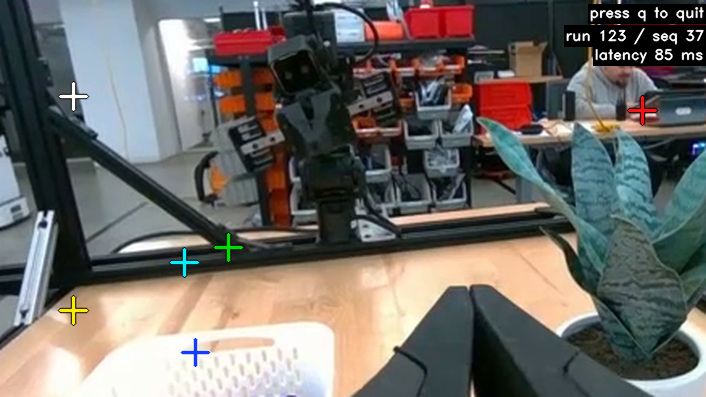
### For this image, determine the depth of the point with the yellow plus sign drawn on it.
63 centimetres

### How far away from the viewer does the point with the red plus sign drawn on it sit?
238 centimetres

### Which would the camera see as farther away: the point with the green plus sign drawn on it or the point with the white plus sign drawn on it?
the point with the white plus sign drawn on it

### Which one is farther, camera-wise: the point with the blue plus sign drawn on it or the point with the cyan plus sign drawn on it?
the point with the cyan plus sign drawn on it

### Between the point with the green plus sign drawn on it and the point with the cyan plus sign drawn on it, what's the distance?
6 centimetres

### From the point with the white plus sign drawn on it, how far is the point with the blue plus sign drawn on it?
539 centimetres

